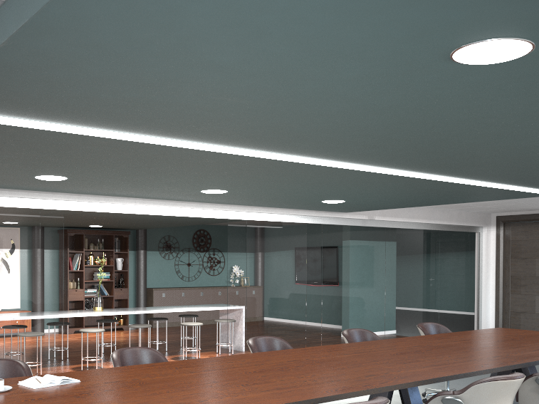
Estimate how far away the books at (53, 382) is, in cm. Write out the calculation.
Opposite edges: (19, 385), (75, 378)
Actual span ≈ 30.6 cm
Span in pixels = √((75 − 19)² + (385 − 378)²) = 56 px
Focal length ≈ 630 px
Depth = focal length × actual span ÷ span in pixels = 630 × 30.6 ÷ 56 = 344.2 cm
